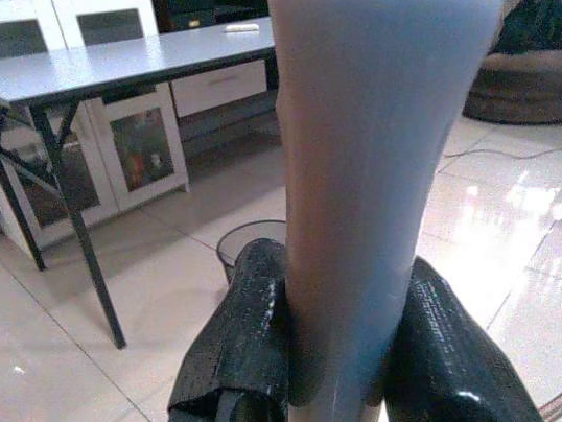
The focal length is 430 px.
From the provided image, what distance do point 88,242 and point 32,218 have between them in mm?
625

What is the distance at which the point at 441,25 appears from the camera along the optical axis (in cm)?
6.2

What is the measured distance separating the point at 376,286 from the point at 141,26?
166.9cm

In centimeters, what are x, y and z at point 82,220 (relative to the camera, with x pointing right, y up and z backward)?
(-43.8, -2.3, -95.9)

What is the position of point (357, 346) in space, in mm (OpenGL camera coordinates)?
(12, -21, -65)

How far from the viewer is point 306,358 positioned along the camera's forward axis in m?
0.070

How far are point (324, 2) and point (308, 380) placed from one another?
2.35 inches

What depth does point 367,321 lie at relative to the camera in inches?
2.46

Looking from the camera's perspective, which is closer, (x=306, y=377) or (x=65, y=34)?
(x=306, y=377)

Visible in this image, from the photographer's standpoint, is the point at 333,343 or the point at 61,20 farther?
the point at 61,20

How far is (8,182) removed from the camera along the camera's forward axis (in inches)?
53.26

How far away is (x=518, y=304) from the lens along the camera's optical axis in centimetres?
111.6

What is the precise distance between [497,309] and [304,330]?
47.56 inches

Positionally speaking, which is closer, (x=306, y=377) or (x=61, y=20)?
(x=306, y=377)

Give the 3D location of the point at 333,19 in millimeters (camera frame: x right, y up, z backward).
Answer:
(8, 28, -63)

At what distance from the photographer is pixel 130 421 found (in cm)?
92.9

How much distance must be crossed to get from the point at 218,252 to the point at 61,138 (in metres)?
0.441

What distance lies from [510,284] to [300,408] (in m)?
1.294

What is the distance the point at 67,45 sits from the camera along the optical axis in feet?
4.550

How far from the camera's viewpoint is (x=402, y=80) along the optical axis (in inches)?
2.61

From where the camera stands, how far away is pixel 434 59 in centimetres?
6.5
